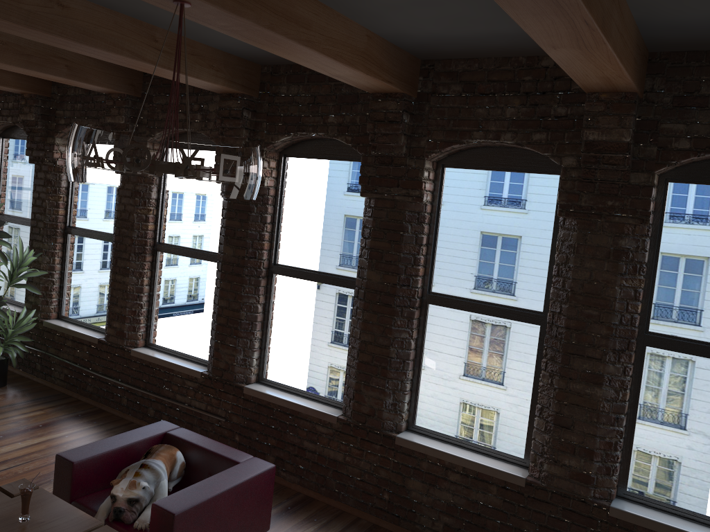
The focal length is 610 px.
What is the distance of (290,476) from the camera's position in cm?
497

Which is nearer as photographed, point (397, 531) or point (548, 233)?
point (548, 233)

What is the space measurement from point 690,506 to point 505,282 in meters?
1.70

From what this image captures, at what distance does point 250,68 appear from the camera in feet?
16.3

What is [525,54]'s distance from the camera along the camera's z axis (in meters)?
3.90

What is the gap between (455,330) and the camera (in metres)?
4.41

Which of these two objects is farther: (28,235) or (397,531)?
(28,235)

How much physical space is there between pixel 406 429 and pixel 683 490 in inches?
72.0

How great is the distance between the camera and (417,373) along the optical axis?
4556 mm

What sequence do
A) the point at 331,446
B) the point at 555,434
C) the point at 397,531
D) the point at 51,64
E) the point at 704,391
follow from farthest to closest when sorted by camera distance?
the point at 51,64 > the point at 331,446 > the point at 397,531 > the point at 555,434 > the point at 704,391

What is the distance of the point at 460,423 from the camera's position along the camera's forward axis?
14.4 feet

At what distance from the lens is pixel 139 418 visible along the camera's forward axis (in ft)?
19.4

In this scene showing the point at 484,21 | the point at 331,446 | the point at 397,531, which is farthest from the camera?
the point at 331,446

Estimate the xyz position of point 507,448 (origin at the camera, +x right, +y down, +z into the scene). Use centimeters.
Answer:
(104, 145, 421)

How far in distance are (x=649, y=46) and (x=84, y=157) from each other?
3011mm

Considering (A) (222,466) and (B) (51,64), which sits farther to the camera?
(B) (51,64)

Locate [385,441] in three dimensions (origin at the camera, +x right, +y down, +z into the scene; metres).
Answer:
(0.22, 1.50, 4.51)

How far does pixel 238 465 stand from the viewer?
3.93 metres

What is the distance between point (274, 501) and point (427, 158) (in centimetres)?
284

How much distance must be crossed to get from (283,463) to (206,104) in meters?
3.13

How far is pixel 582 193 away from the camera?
12.3ft

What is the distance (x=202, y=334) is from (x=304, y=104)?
7.80 feet

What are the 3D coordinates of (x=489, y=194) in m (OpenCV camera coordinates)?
(0.94, -0.30, 4.31)
